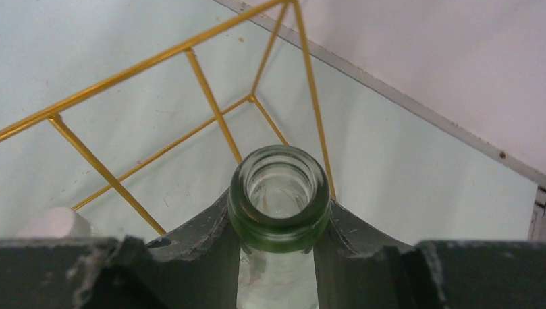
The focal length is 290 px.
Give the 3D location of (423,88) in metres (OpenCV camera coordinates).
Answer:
(0.227, -0.100, 0.431)

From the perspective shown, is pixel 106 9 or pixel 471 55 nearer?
pixel 471 55

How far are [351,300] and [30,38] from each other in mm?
460

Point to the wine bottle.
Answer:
[279,193]

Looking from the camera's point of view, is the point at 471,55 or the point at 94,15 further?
the point at 94,15

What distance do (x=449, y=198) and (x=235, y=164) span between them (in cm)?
33.2

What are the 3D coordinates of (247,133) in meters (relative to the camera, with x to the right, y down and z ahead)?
(-0.034, -0.028, 0.391)

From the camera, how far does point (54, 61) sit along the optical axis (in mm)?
356

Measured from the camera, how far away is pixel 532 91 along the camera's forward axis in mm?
351

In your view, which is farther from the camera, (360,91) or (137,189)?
(360,91)

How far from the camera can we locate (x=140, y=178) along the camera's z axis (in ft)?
1.162

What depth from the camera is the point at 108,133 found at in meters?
0.355

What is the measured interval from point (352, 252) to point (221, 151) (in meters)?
0.328

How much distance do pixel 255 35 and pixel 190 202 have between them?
250 millimetres

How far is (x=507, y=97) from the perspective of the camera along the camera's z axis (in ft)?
1.240

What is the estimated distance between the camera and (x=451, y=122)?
0.475 m

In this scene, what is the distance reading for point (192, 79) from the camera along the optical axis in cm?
38.8

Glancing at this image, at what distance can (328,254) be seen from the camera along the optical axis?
3.39 inches
